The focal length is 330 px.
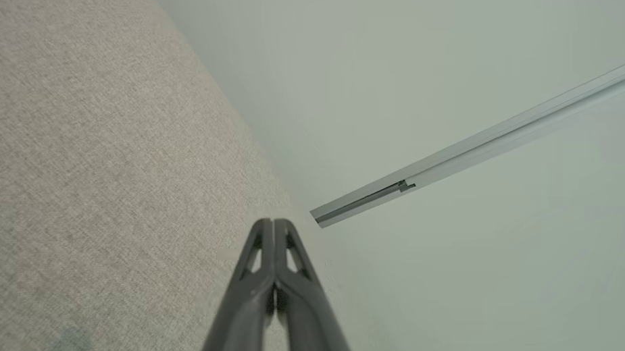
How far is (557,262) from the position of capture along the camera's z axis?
85.6 centimetres

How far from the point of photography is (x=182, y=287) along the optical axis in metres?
0.188

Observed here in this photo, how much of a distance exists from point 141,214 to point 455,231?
0.796 metres

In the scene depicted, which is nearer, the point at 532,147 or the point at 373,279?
the point at 532,147

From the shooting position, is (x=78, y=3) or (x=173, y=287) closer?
(x=173, y=287)

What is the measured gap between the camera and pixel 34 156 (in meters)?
0.146

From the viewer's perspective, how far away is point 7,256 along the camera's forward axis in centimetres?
11.8

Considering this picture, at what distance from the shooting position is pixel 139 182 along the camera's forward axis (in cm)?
19.7

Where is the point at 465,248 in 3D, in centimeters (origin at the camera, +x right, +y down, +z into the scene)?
(38.5, 18.4, 85.3)

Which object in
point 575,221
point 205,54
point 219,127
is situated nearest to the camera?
point 219,127

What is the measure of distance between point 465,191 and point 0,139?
2.675ft

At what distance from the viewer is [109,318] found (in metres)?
0.142

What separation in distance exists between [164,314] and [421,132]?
2.137 ft

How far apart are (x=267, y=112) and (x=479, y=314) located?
81.8 centimetres

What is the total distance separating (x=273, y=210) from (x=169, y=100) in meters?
0.150

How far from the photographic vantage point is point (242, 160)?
0.345m

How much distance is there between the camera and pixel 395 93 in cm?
68.4

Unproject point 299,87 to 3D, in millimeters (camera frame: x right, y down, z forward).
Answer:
(-27, -177, 685)

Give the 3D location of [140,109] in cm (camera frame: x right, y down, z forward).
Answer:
(-12.5, -4.9, 23.4)

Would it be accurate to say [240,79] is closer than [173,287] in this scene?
No

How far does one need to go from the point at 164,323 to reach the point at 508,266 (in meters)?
0.927

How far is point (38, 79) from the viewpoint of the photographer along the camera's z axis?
169 millimetres

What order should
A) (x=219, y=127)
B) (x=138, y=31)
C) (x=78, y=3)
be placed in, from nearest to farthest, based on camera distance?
(x=78, y=3), (x=138, y=31), (x=219, y=127)
